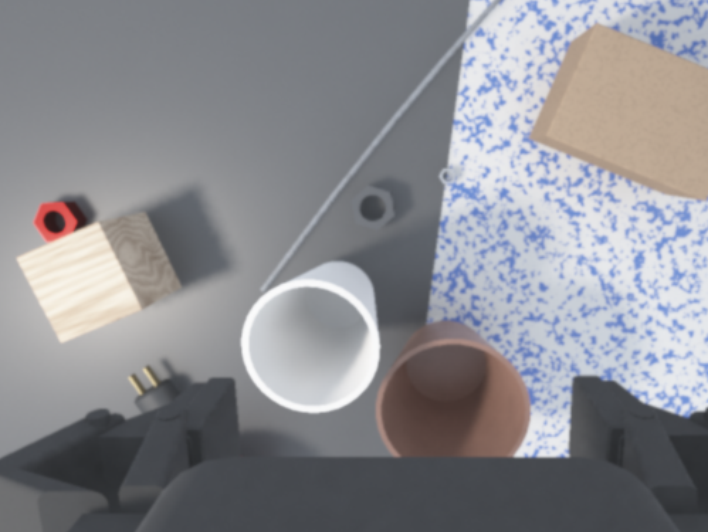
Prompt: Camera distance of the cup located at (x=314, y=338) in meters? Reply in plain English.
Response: Relative to the camera, the cup located at (x=314, y=338) sits at a depth of 0.357 m.

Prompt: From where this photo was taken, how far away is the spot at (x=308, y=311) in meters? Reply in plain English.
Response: Looking through the camera, the spot at (x=308, y=311) is about 0.377 m away.

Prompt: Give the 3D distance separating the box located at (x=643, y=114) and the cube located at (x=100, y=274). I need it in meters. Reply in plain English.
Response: distance from the box located at (x=643, y=114) to the cube located at (x=100, y=274) is roughly 0.321 m

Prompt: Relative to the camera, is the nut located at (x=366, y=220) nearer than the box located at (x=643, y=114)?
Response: No

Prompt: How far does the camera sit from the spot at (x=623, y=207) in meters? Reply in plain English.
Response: Looking through the camera, the spot at (x=623, y=207) is about 0.347 m away.

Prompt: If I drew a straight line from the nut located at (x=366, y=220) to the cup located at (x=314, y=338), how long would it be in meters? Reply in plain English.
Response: The vector from the nut located at (x=366, y=220) to the cup located at (x=314, y=338) has a length of 0.083 m.

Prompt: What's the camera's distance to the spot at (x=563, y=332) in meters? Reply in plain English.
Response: In this image, the depth of the spot at (x=563, y=332) is roughly 0.368 m.

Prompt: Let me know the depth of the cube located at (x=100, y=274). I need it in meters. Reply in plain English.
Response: From the look of it, the cube located at (x=100, y=274) is 0.334 m from the camera.

